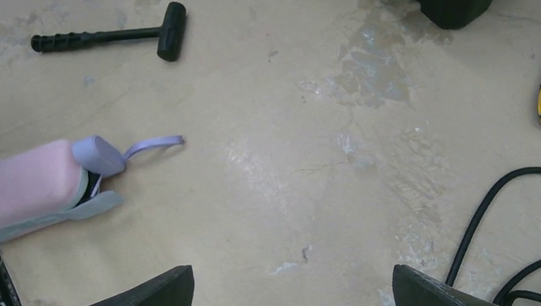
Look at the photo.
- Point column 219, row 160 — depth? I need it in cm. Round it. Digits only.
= 38
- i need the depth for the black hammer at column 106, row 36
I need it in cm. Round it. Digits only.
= 47
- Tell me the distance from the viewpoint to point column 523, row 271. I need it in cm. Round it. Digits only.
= 28
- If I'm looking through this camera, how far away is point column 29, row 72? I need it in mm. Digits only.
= 493
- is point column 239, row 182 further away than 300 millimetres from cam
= yes
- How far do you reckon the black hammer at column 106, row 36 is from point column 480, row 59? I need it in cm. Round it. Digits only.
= 43
